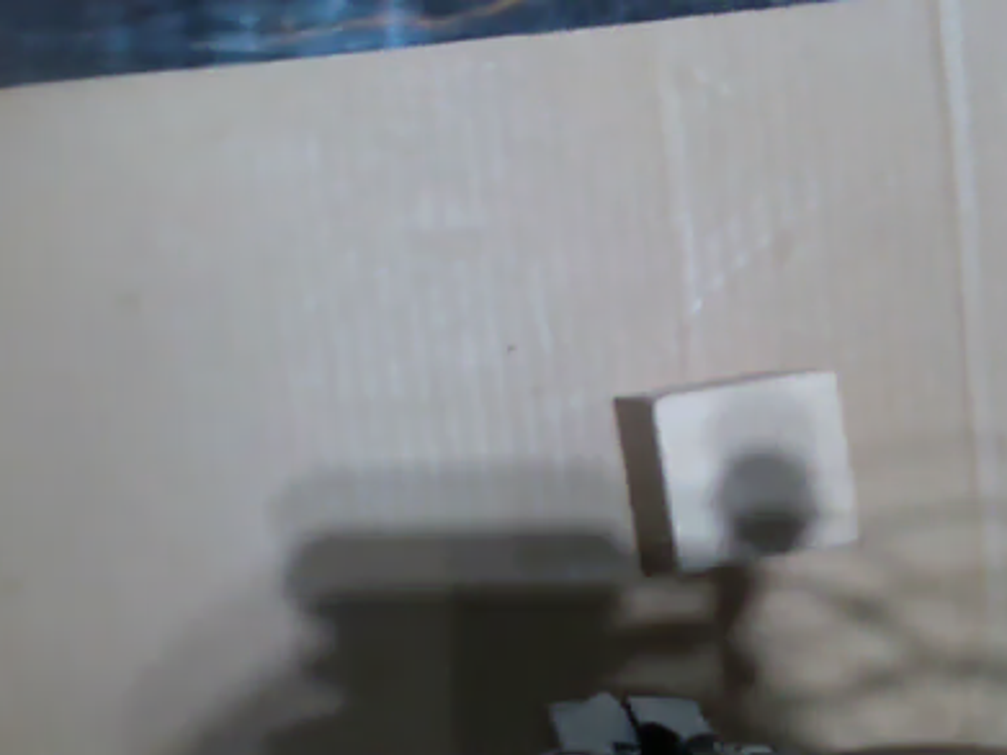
From the camera's view, to reach the block at column 732, row 447, which way must the cardboard at column 52, row 351 travel horizontally?
Right.
With the gripper camera view in mind, would the block at column 732, row 447 be narrower than 47mm? True or false?
False.
